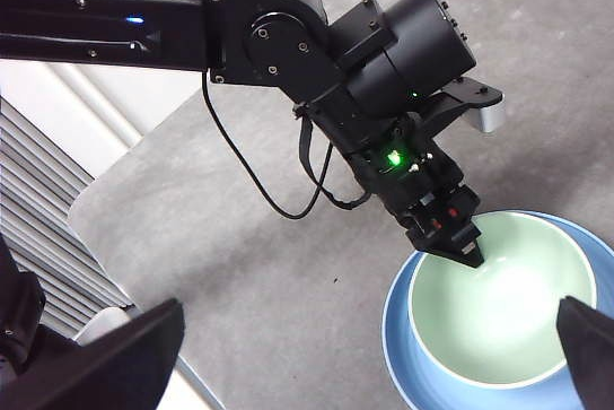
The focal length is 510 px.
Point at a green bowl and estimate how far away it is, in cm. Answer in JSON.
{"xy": [482, 322], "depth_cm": 40.9}
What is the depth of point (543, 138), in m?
0.526
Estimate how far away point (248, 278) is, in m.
0.546
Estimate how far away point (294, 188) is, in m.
0.610
